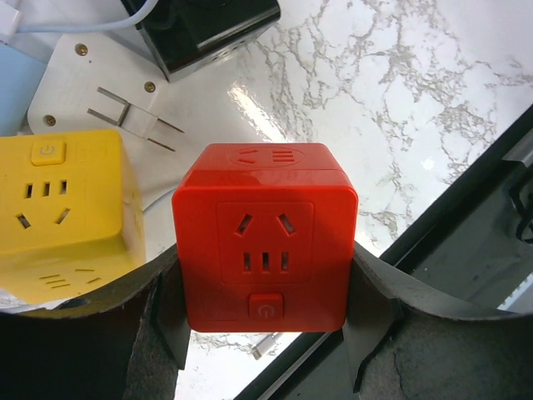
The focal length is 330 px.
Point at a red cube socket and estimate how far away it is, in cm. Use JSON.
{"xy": [265, 225], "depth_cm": 10.3}
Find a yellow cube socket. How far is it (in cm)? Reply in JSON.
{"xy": [67, 212], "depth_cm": 13.2}
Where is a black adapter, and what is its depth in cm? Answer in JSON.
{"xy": [208, 25], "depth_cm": 13.9}
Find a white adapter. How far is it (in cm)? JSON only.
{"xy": [92, 96], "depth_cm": 17.0}
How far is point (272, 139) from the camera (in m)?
0.222
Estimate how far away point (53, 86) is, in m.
0.163
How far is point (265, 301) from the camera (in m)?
0.111
